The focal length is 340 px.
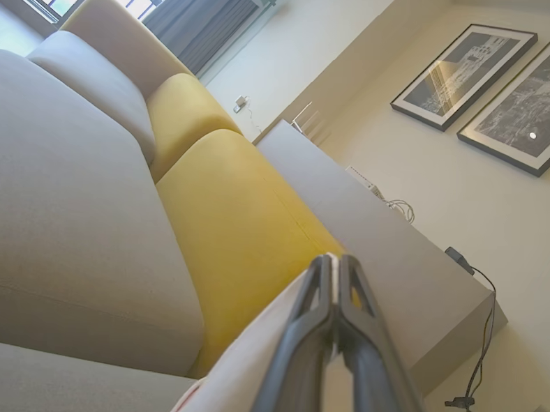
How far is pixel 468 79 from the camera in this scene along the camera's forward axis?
5.139ft

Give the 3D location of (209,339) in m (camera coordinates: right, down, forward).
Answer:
(-0.161, 0.332, 0.858)

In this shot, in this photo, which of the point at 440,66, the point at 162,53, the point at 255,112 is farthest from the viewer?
the point at 162,53

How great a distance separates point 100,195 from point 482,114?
145.2cm

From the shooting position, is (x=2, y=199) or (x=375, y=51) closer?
(x=2, y=199)

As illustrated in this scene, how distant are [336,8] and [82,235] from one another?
7.295 ft

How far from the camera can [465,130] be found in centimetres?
140.5

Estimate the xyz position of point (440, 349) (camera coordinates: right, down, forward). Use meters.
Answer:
(0.431, 0.378, 0.813)

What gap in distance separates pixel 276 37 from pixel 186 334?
8.142ft

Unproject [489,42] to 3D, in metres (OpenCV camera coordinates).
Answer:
(1.060, -0.822, 1.597)

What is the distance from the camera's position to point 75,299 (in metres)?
0.624

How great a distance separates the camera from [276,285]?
823 millimetres

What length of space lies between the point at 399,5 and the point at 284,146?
3.499 feet

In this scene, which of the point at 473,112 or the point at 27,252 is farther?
the point at 473,112

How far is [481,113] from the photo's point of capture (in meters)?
1.391

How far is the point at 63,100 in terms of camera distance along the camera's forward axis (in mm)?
1239

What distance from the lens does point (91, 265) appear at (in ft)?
2.245

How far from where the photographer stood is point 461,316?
797 mm

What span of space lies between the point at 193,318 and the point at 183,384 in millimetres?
264

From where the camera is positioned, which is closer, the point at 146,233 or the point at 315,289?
the point at 315,289

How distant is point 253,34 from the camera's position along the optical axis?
3.103 metres

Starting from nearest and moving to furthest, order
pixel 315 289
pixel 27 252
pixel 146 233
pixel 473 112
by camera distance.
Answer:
pixel 315 289 < pixel 27 252 < pixel 146 233 < pixel 473 112

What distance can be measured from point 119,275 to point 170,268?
0.188 metres
